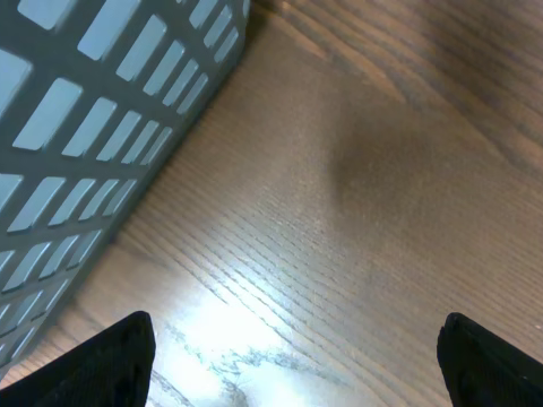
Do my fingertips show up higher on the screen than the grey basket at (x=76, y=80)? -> no
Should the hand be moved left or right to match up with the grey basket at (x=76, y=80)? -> left
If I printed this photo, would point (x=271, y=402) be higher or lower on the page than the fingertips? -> lower
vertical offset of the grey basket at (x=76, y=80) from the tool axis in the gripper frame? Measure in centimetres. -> 5.6 up
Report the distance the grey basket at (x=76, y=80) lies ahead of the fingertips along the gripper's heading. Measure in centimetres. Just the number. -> 5.4
